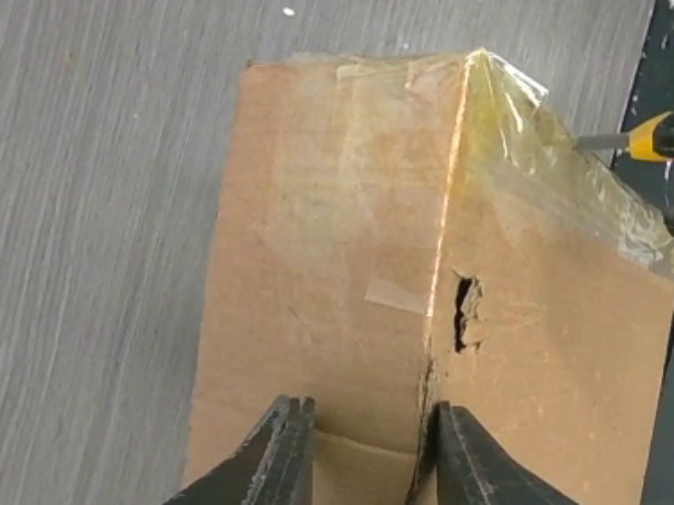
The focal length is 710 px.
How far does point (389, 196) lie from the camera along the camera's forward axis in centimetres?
14.4

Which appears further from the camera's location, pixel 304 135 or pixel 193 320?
pixel 193 320

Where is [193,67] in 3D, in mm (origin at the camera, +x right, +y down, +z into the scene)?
(-74, -95, 384)

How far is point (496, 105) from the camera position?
0.15 meters

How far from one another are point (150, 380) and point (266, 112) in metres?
0.24

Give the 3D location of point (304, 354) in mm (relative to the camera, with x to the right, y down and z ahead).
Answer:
(-7, 22, 151)

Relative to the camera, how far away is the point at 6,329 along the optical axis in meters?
0.37

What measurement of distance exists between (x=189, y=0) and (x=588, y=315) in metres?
0.27

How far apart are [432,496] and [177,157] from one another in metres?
0.28

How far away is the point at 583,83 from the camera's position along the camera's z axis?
1.276 ft

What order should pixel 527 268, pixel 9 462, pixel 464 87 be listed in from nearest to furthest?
pixel 464 87
pixel 527 268
pixel 9 462

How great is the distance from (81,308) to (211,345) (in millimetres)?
230

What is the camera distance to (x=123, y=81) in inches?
15.07

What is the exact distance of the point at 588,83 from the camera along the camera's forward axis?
38.9 centimetres

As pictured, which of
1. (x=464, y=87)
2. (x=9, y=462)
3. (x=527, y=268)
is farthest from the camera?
(x=9, y=462)

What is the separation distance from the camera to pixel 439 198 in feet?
0.45

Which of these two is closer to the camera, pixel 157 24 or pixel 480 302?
pixel 480 302

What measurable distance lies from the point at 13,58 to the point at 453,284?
0.32 meters

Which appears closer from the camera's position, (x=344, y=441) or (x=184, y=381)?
(x=344, y=441)

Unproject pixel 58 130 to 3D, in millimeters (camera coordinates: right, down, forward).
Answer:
(-142, -61, 380)

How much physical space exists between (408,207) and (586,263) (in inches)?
3.73

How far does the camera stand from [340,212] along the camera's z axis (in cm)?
15.0

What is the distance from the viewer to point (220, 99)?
383 millimetres
